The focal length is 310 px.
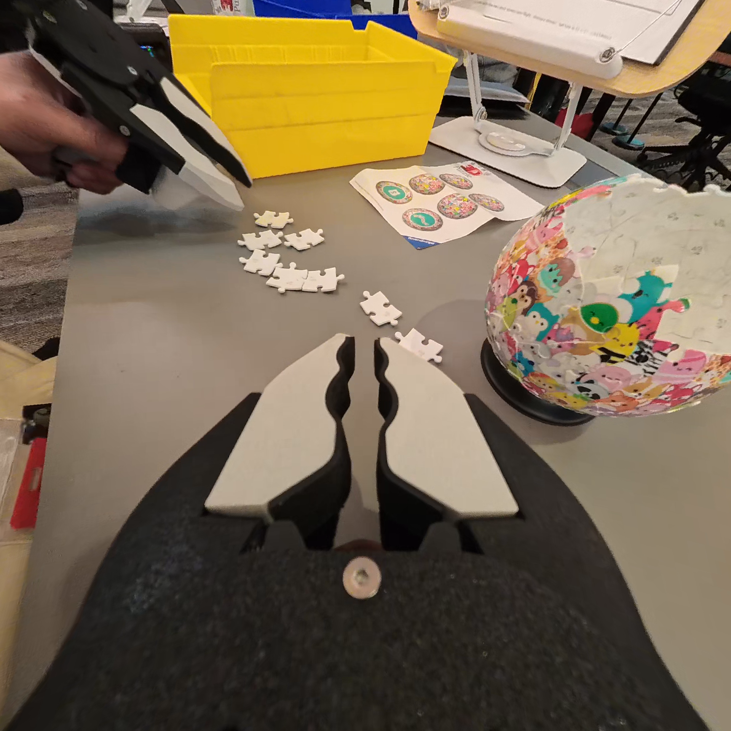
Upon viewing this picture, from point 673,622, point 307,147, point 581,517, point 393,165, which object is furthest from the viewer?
point 393,165

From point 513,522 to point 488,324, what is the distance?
145 millimetres

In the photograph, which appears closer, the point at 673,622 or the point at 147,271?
the point at 673,622

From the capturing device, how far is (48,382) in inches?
8.45

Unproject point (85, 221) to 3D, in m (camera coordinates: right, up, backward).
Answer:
(-0.263, 0.135, -0.288)

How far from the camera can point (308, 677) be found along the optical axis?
4.0 cm

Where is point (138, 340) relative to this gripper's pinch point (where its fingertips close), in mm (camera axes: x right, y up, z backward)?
(-160, 7, -73)

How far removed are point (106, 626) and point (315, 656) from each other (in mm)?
33

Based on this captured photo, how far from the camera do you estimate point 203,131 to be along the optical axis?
0.881 feet

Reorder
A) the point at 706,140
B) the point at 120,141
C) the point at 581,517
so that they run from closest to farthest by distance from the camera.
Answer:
the point at 581,517 → the point at 120,141 → the point at 706,140

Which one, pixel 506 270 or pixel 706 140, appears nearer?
pixel 506 270

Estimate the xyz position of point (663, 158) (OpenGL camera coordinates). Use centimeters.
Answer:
(198.8, 137.8, -204.6)

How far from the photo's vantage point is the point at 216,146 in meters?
0.278

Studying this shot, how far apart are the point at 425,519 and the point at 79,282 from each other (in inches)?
12.32

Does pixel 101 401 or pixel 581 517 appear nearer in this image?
pixel 581 517

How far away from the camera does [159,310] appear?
0.234 m

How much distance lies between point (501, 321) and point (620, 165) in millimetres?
545

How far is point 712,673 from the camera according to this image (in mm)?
138

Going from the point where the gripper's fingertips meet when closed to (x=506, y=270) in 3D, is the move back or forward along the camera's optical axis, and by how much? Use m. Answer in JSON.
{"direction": "forward", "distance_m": 0.024}

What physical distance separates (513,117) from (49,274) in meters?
1.588

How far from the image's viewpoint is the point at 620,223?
12.9 cm

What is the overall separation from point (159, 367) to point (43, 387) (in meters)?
0.086

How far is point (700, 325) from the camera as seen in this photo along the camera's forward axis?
11.7cm

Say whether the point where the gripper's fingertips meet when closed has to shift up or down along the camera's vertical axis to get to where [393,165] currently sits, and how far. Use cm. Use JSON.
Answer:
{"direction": "up", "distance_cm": 26.3}

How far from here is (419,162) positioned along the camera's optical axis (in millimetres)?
432

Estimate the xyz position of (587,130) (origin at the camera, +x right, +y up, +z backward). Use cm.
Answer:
(145.9, 154.7, -201.5)

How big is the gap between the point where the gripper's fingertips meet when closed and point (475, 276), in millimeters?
198
